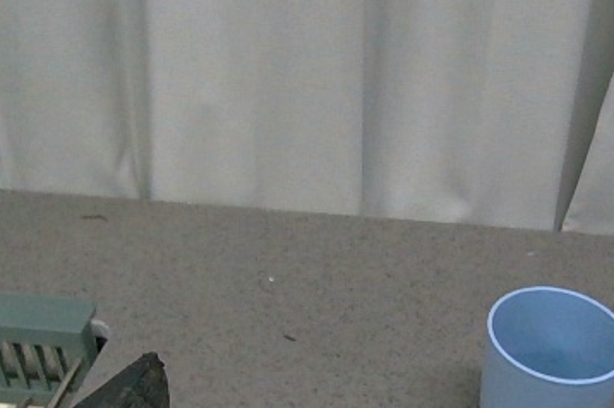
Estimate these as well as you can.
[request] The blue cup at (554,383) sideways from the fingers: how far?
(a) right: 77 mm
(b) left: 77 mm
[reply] a
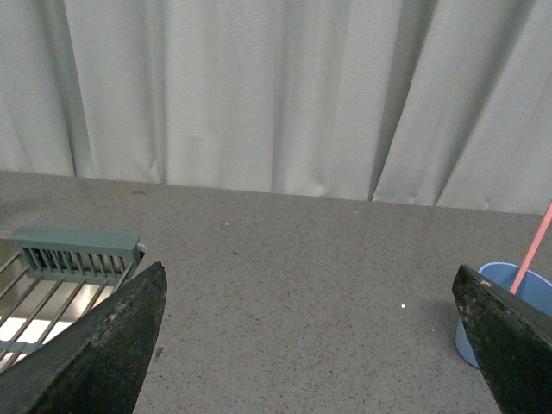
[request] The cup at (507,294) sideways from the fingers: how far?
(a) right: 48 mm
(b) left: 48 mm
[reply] a
